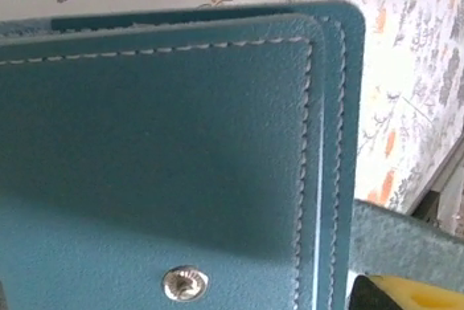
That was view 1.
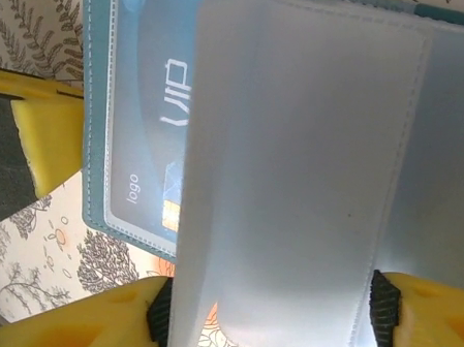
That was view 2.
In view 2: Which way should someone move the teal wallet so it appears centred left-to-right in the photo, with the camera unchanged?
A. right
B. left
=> B
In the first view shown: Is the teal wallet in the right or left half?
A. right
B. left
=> B
